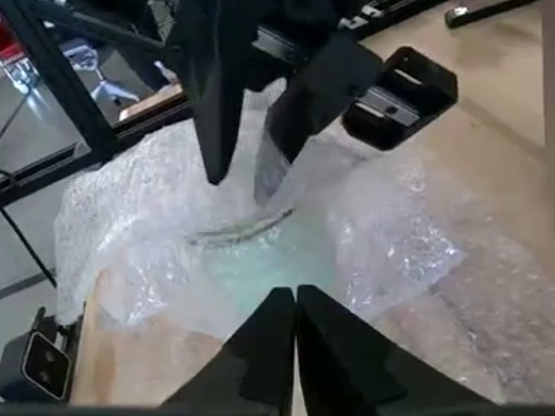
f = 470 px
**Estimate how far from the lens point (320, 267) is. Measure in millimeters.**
283

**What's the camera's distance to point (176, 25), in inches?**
7.8

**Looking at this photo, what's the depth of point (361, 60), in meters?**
0.207

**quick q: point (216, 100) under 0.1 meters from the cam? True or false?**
False

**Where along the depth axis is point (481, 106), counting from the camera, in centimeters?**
46.2

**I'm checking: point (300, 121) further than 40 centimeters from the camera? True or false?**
False

